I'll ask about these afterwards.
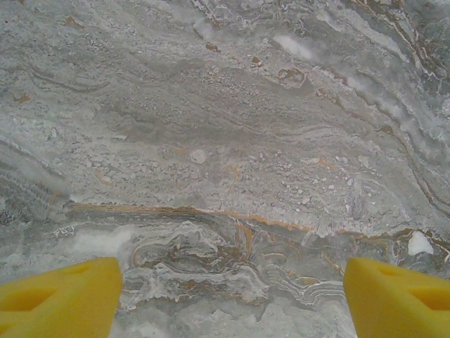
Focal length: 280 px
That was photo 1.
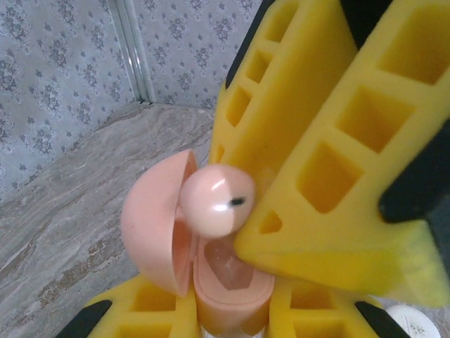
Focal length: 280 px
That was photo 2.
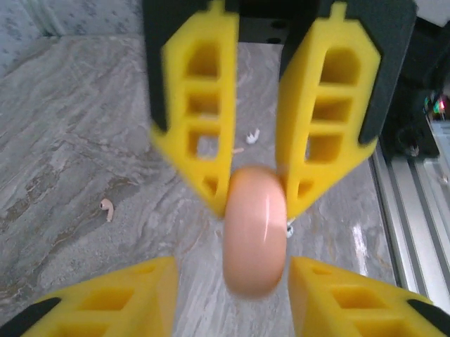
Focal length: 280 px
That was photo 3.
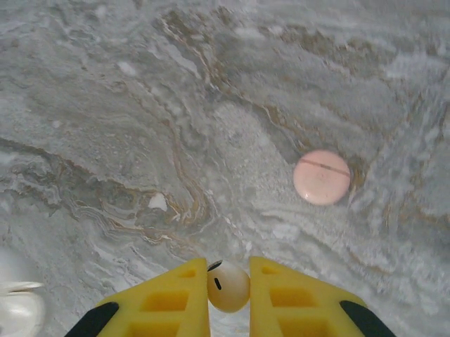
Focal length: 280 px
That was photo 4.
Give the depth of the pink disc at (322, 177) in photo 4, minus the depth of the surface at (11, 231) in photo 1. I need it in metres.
0.074 meters
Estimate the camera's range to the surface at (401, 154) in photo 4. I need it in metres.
approximately 0.251 meters
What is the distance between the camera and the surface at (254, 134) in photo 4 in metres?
approximately 0.286 meters
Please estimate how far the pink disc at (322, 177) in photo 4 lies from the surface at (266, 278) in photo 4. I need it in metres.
approximately 0.184 meters
